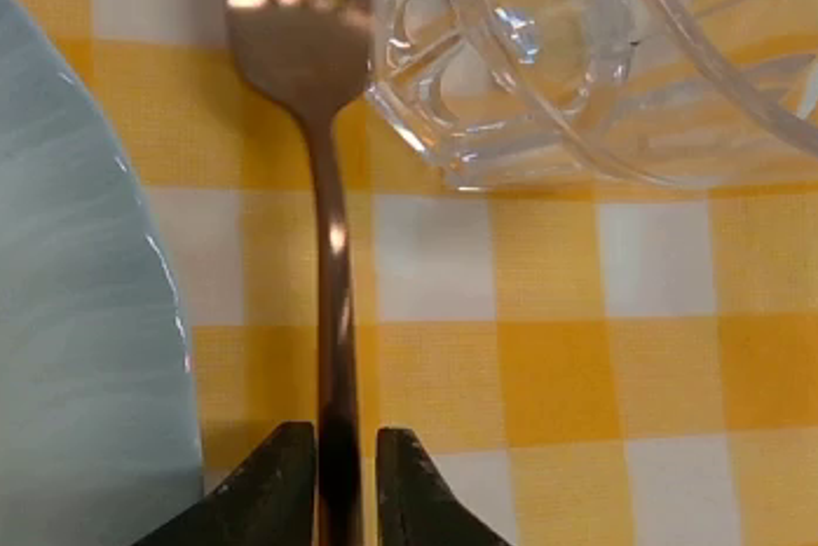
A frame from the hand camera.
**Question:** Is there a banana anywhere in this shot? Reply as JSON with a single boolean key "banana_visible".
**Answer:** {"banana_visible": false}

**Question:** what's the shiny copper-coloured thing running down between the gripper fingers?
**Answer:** It's a fork.

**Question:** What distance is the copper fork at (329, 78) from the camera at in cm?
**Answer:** The depth of the copper fork at (329, 78) is 15.4cm.

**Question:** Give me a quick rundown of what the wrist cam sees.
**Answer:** A copper-coloured fork lies on a yellow and white checked cloth, with its handle between two dark gripper fingers. Part of a pale blue-grey glossy item with a curved edge is on the left, and a clear, faceted item is at the top right.

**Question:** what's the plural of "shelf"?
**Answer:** The plural of "shelf" is "shelves".

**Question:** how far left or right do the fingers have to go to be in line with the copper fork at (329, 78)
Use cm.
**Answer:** Centering the tool tip on the copper fork at (329, 78) calls for a sideways translation of 0.4cm to the left.

